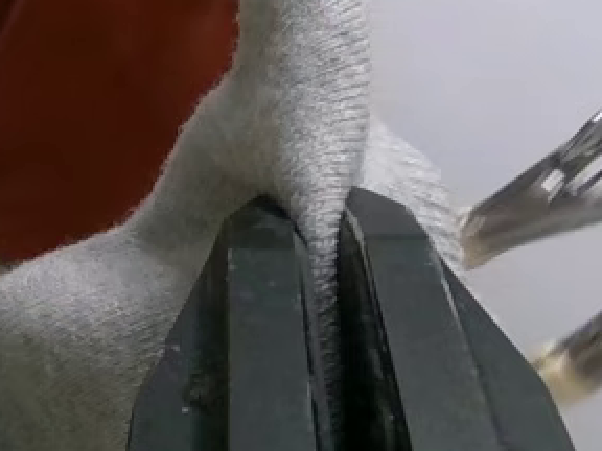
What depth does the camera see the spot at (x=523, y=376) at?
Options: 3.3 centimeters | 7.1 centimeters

7.1 centimeters

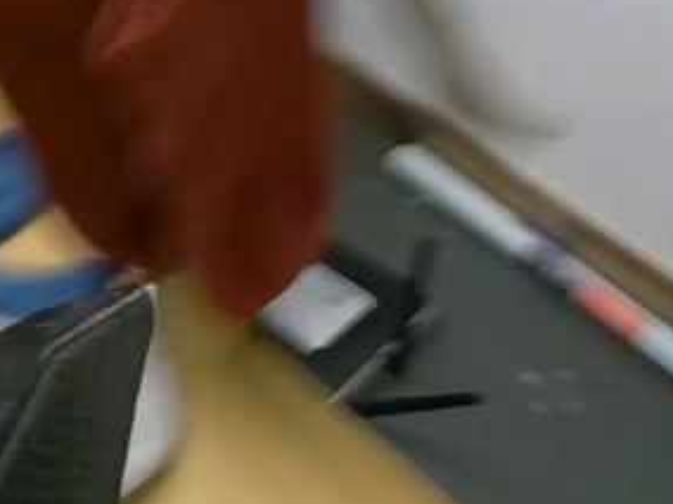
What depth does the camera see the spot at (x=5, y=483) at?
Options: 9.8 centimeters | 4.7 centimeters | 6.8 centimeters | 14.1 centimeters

6.8 centimeters

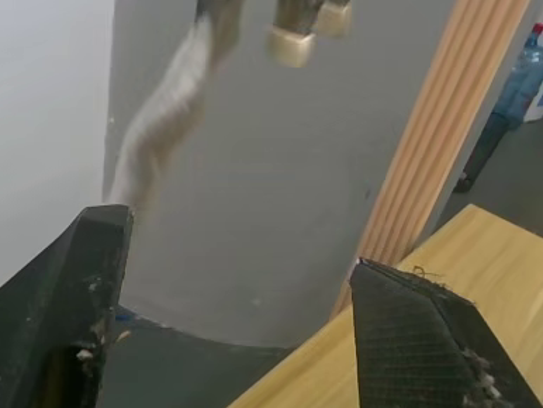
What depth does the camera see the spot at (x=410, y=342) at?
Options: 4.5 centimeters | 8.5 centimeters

8.5 centimeters

